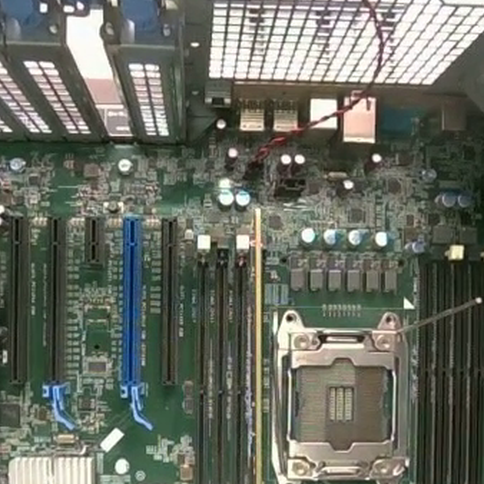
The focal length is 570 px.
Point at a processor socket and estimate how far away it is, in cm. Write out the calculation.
Pixel: (338, 380)
Edge pixels: (339, 330), (339, 480)
Size in pixels = 480 - 330 = 150 px
Real size ≈ 8.3 cm
Distance = focal length · real size / size in pixels = 570 · 8.3 / 150 = 31.5 cm
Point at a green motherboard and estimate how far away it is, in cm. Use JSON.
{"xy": [129, 404], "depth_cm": 31.0}
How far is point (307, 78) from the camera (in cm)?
27.4
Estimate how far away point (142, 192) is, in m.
0.311
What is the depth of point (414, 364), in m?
0.319
